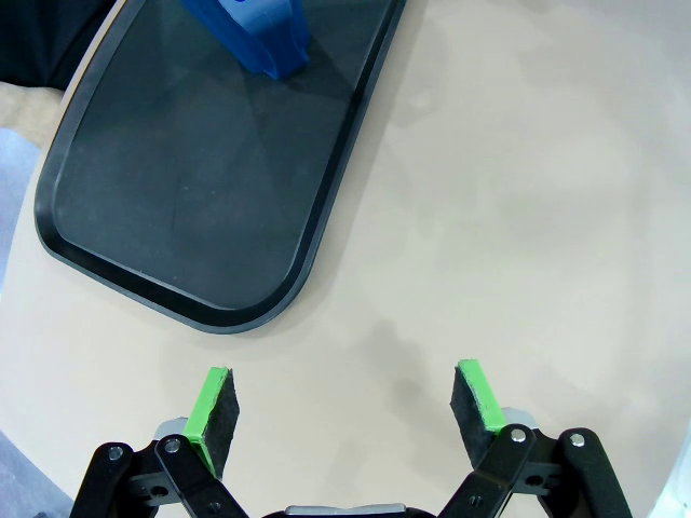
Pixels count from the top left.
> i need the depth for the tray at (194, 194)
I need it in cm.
Estimated at 25.0 cm.
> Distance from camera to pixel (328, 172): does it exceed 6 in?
yes
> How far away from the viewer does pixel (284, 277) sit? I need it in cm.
Its depth is about 23.5 cm.
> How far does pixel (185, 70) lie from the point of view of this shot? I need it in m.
Its depth is about 0.263 m.
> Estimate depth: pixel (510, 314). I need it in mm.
Its depth is about 217 mm.
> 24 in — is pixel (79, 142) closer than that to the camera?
yes
